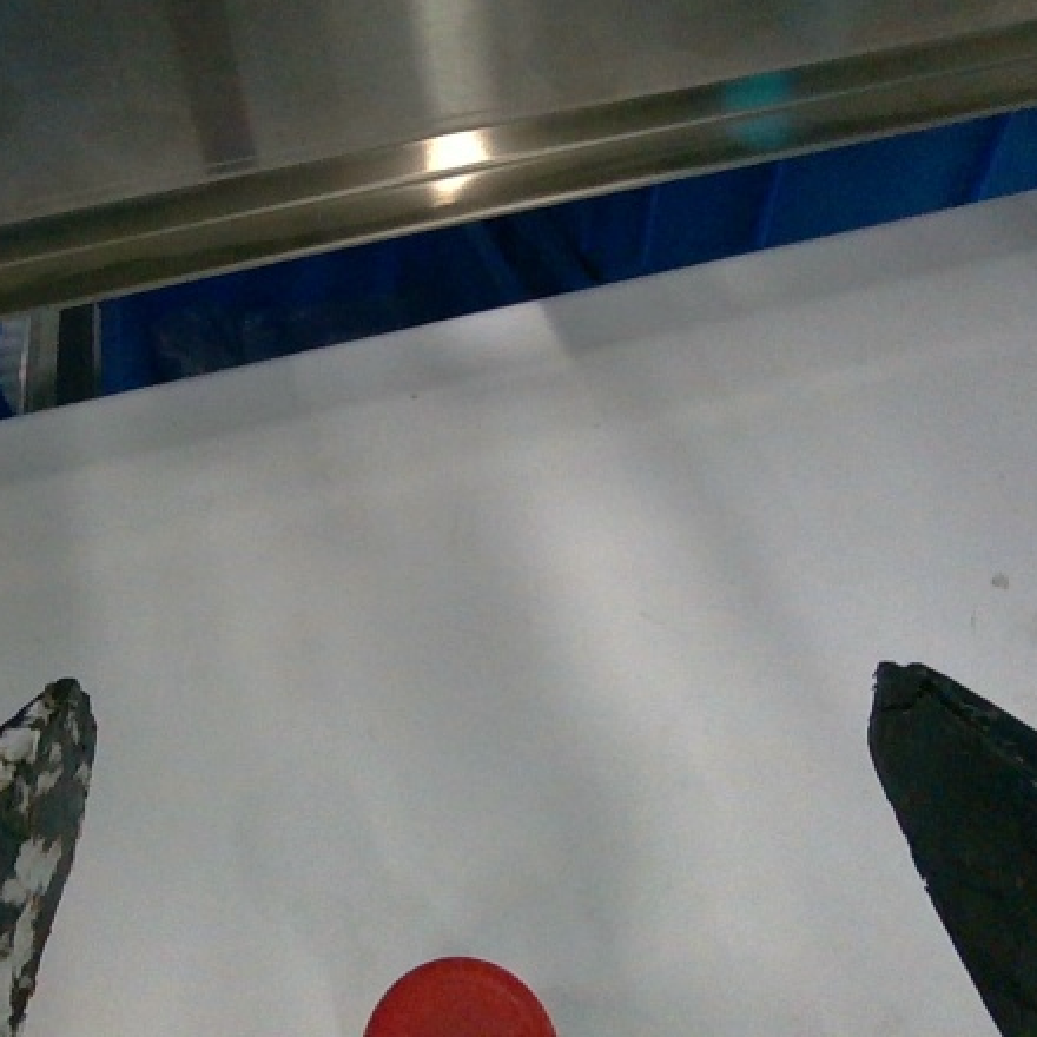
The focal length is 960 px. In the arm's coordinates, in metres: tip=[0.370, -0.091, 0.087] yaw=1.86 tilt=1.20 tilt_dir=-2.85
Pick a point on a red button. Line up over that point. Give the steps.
Red button: at (451, 995)
Where the gripper would land: (482, 942)
Offset right in the image: about -0.007 m
Offset up in the image: about -0.009 m
Image right, in the arm's axes = (cos(yaw), sin(yaw)) = (cos(1.86), sin(1.86)) = (-0.285, 0.958)
Image up, in the arm's axes = (-sin(yaw), cos(yaw)) = (-0.958, -0.285)
Move = offset right * image right + offset up * image up = -0.007 * (-0.285, 0.958) + (-0.009) * (-0.958, -0.285) = (0.011, -0.004) m
New position = tip + move = (0.370, -0.091) + (0.011, -0.004) = (0.381, -0.095) m
Length of the move = sqrt(0.011^2 + (-0.004)^2) = 0.012 m
Lined up before moving (within 0.02 m)? 0.012 < 0.02, so yes
